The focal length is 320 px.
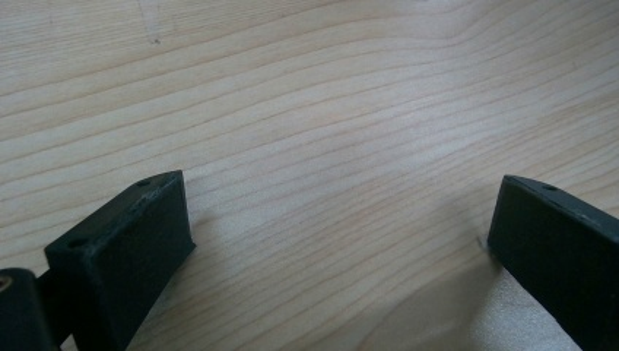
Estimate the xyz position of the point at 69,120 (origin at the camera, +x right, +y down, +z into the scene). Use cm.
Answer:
(-9.1, -2.1, 11.9)

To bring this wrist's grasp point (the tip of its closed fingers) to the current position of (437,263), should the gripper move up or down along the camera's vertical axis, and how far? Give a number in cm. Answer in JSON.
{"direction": "down", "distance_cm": 2.0}

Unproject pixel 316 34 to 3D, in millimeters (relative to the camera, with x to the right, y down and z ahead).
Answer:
(3, -61, 137)

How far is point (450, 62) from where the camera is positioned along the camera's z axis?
5.15 inches

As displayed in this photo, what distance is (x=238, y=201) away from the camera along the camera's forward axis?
0.106 metres

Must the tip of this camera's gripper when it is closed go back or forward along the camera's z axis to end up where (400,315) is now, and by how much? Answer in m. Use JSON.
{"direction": "back", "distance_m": 0.021}

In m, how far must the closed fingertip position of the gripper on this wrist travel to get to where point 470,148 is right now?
0.052

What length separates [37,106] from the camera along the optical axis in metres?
0.121

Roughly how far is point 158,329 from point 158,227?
0.124ft

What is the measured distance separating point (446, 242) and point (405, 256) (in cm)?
1.4

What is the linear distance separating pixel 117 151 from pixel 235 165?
1.72 inches

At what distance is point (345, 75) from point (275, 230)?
0.224 ft

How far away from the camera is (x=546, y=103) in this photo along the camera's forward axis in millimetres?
123

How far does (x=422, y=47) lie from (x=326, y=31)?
0.137ft

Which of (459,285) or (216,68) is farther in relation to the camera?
(216,68)

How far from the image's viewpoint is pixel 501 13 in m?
0.143

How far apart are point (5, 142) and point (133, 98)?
0.047 meters

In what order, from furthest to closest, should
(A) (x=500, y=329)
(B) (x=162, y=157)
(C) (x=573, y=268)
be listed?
(B) (x=162, y=157) → (A) (x=500, y=329) → (C) (x=573, y=268)

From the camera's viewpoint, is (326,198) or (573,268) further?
(326,198)

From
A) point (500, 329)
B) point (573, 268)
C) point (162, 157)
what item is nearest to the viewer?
point (573, 268)

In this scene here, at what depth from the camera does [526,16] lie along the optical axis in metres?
0.142

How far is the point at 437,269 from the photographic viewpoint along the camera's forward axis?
98 millimetres

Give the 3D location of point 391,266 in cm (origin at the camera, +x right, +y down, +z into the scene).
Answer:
(2.5, 2.8, 9.8)

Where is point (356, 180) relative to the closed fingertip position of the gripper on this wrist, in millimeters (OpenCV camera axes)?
(7, -6, -5)

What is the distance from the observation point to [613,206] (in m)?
0.107

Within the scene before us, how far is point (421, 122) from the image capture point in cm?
11.9
